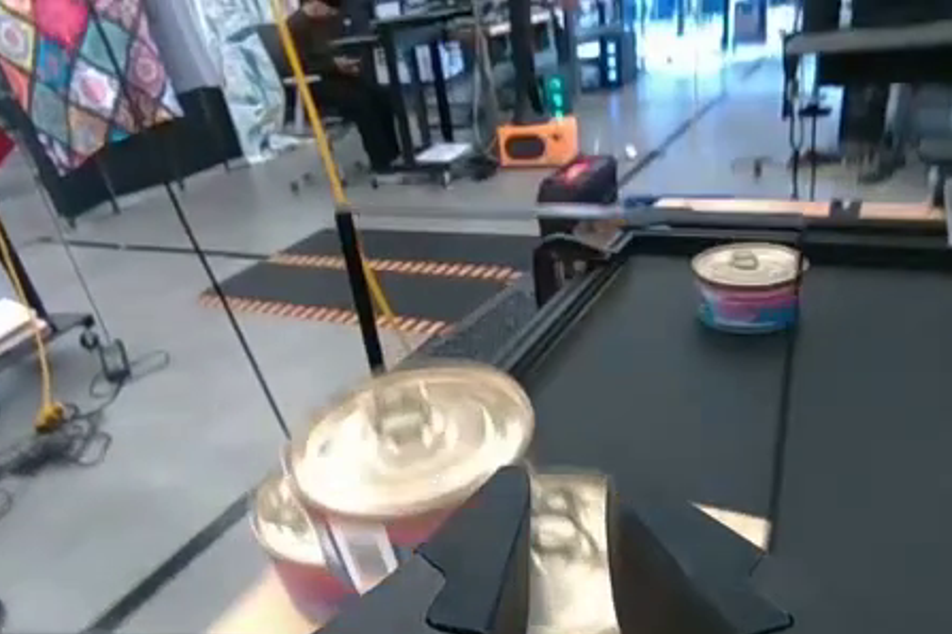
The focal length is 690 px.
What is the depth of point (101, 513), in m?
1.879
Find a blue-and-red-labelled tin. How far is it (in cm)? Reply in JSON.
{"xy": [744, 271], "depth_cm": 54.3}
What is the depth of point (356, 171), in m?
4.571
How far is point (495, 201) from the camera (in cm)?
369.3
